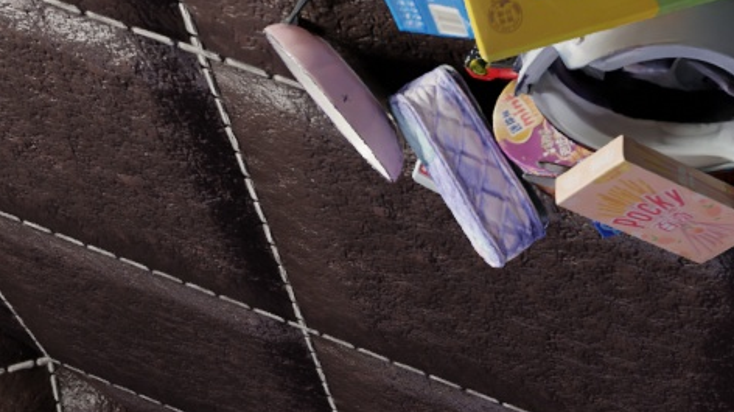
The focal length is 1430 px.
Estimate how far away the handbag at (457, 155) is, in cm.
135.4
